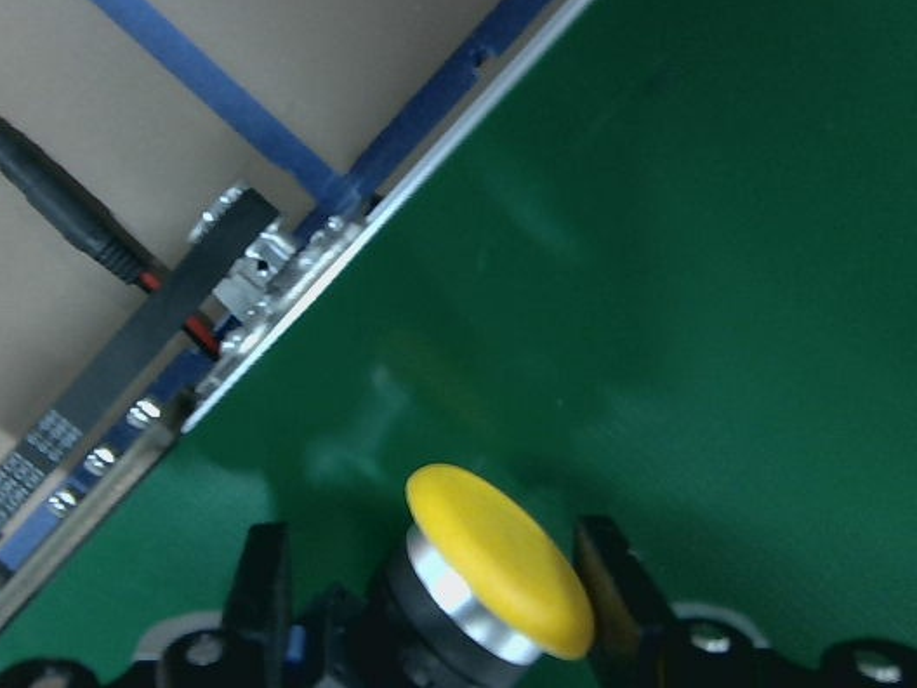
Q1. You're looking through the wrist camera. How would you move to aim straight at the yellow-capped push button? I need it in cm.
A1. right 0.9 centimeters and up 1.4 centimeters

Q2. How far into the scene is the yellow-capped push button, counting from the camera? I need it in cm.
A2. approximately 13.9 centimeters

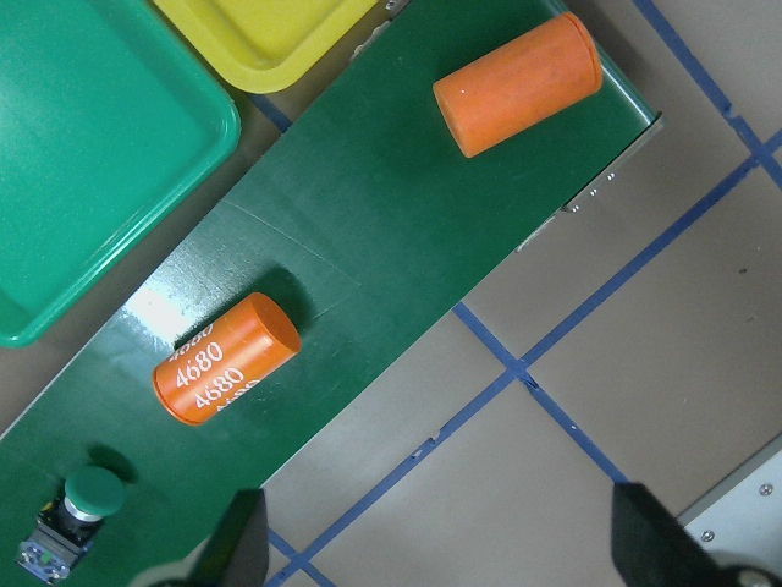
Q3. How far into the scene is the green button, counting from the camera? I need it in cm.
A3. approximately 38.1 centimeters

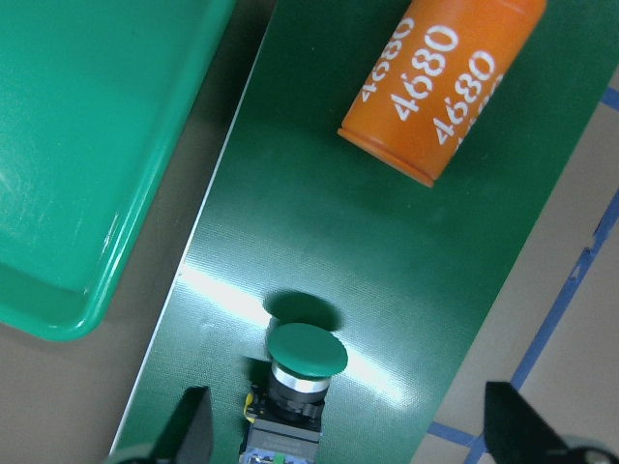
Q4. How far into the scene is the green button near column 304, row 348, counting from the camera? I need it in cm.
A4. approximately 20.7 centimeters

